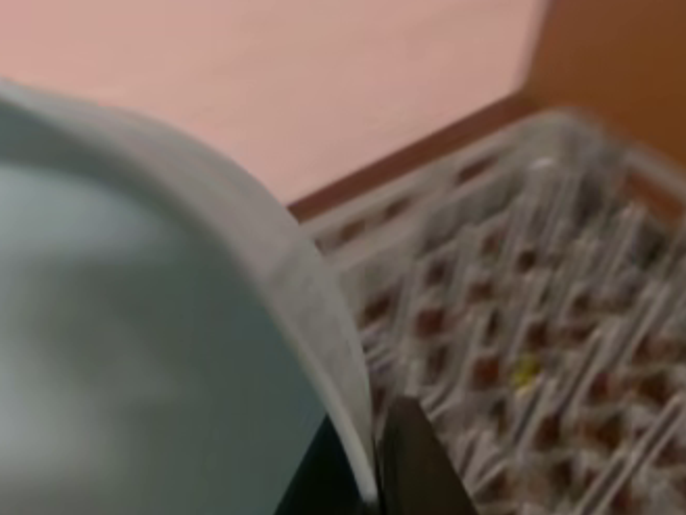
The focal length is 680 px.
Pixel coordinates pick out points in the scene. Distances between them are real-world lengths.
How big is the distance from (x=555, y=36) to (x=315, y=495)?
0.665 m

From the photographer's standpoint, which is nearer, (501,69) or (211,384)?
(211,384)

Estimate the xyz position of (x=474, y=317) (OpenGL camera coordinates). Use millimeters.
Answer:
(93, -42, -479)

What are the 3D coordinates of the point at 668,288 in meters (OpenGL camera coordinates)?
(0.239, -0.023, -0.492)

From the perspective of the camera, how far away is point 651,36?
0.577m

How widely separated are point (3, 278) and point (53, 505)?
0.048 m

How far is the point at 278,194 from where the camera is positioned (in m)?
0.566

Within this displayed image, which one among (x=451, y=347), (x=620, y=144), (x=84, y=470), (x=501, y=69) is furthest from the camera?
(x=501, y=69)

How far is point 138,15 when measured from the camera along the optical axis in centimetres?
38.5

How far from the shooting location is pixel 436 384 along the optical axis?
1.453 feet

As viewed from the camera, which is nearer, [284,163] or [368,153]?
[284,163]

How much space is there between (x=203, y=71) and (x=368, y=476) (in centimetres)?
40.5

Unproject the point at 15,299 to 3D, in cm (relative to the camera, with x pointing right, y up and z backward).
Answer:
(-6.5, -0.8, -13.6)

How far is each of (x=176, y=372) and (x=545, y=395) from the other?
34.8 centimetres

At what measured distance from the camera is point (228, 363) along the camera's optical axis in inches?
5.26

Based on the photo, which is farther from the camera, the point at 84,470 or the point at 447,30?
the point at 447,30

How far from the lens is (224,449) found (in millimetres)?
137

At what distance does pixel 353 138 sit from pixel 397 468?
52.9 cm

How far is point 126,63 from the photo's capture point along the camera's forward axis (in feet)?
1.307

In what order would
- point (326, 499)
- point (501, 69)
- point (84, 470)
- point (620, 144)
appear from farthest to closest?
point (501, 69)
point (620, 144)
point (84, 470)
point (326, 499)

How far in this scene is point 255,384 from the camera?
132 mm

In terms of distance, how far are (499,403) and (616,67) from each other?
36.1cm

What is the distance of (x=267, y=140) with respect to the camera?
0.518m
